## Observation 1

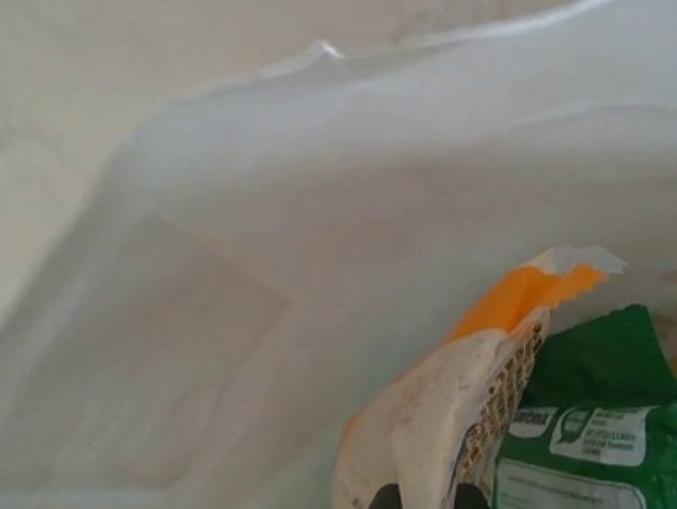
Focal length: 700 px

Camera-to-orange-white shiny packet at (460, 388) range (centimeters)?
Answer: Around 8.2 cm
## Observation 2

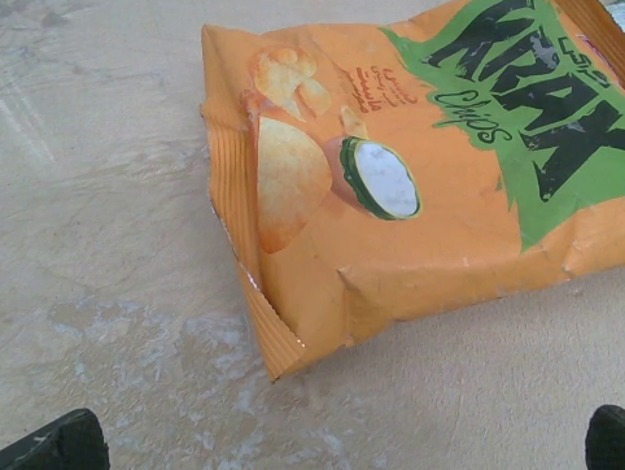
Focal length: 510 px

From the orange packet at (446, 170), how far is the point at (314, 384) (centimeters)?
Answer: Around 8.2 cm
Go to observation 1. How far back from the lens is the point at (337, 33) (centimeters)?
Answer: Around 41.4 cm
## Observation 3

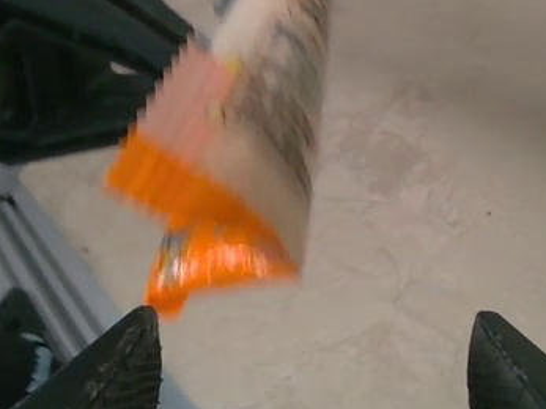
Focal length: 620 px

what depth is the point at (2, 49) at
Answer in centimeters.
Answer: Around 16.9 cm
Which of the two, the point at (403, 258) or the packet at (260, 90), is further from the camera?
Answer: The point at (403, 258)
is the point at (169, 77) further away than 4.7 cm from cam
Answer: Yep
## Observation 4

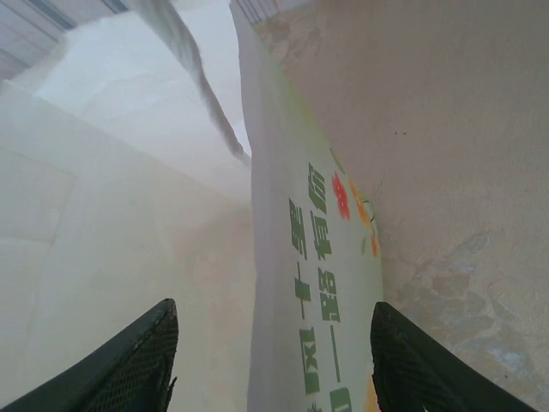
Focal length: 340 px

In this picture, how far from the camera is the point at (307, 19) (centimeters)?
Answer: Around 41.4 cm
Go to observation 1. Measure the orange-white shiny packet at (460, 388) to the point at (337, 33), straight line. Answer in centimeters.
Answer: Around 36.2 cm
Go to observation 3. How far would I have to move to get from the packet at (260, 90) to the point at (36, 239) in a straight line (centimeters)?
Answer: Around 55.8 cm
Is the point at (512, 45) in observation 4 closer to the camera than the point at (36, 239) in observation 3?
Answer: Yep
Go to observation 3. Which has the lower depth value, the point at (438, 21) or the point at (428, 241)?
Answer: The point at (428, 241)
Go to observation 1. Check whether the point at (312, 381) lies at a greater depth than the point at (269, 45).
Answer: Nope
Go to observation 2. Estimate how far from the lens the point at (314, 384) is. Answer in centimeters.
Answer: Around 15.9 cm
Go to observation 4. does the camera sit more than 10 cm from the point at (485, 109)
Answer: Yep
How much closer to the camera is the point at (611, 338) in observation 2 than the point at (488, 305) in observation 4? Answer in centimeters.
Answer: 11.1 cm
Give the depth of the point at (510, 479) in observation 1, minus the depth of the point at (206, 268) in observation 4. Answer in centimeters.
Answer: -21.9 cm
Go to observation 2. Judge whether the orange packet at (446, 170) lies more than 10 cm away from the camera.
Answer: Yep
